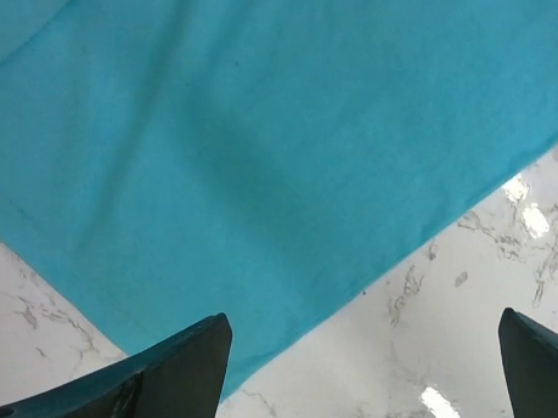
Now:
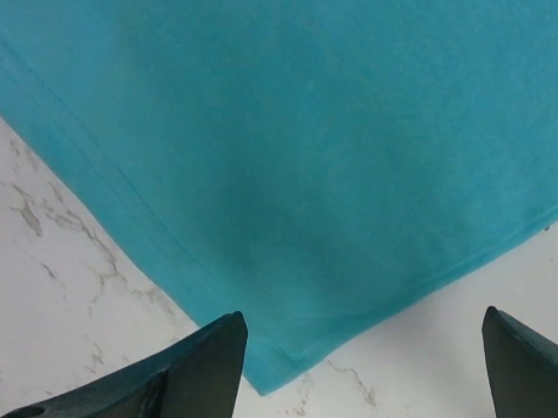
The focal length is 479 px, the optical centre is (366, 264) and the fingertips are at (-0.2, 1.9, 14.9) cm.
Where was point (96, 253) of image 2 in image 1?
[78, 336]
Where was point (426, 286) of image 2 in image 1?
[299, 332]
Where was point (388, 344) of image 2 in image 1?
[280, 372]
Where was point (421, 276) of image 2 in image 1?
[295, 327]
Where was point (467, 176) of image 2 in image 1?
[314, 267]
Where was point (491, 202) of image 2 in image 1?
[330, 280]
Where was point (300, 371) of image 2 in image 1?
[224, 398]
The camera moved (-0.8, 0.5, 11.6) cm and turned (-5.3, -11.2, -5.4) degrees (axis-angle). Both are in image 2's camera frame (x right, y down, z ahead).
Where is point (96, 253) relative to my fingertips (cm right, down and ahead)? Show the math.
Same point in image 1: (78, 336)
Lens distortion: small
Without the rotation = (78, 336) rotated by (5.3, 11.2, 5.4) degrees = (192, 266)
Disparity in x = 192 - 96 = 96 px
Pixels from centre = 192 - 366 = -174 px
Depth = (focal length * move right - pixels from centre * move ahead) / disparity = (479 * (-0.8) - (-174) * 11.6) / 96 = (-383.2 - (-2018.4)) / 96 = 1635.2 / 96 = 17.0 cm
Right of the camera: about -9.7 cm
Down from the camera: about -0.4 cm
From the fingertips = (right, down, depth) - fingertips = (-9.7, -0.4, 17.0) - (-0.2, 1.9, 14.9) = (-9.5, -2.3, 2.1) cm
If I closed now, would that point be between the fingertips? no
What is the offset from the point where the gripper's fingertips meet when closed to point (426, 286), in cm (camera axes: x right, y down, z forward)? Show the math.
Same point in image 1: (299, 332)
Lens distortion: small
Without the rotation = (299, 332) rotated by (5.3, 11.2, 5.4) degrees = (389, 285)
Disparity in x = 389 - 426 = -37 px
Pixels from centre = 389 - 366 = 23 px
Depth = (focal length * move right - pixels from centre * move ahead) / disparity = (479 * (-0.8) - 23 * 11.6) / (-37) = (-383.2 - 266.8) / (-37) = -650 / (-37) = 17.6 cm
Right of the camera = (x - centre x) * depth / focal length = (426 - 366) * 17.6 / 479 = 2.2 cm
Down from the camera = (y - centre y) * depth / focal length = (286 - 264) * 17.6 / 479 = 0.8 cm
From the fingertips = (right, down, depth) - fingertips = (2.2, 0.8, 17.6) - (-0.2, 1.9, 14.9) = (2.4, -1.1, 2.7) cm
If I closed now, would that point be between the fingertips? no
